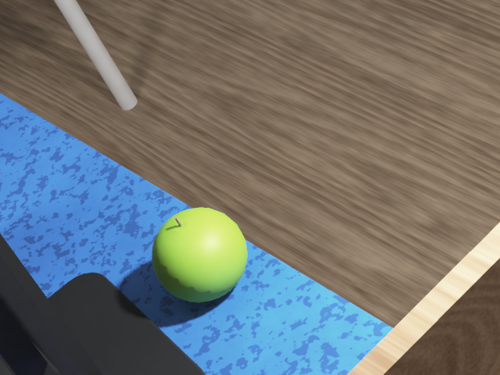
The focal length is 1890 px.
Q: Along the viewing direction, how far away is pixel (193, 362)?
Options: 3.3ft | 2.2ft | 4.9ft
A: 4.9ft
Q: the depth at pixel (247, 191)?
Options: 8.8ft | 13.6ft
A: 8.8ft
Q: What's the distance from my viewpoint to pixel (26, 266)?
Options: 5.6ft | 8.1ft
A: 5.6ft
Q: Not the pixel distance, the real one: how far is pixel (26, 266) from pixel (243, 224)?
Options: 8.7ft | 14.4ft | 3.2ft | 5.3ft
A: 3.2ft
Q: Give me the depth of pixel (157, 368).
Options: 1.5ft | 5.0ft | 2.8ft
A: 5.0ft
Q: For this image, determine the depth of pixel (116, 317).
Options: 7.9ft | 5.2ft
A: 5.2ft
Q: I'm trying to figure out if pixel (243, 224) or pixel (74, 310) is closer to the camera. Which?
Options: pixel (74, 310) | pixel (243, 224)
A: pixel (74, 310)
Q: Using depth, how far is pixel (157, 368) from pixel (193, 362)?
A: 0.1ft
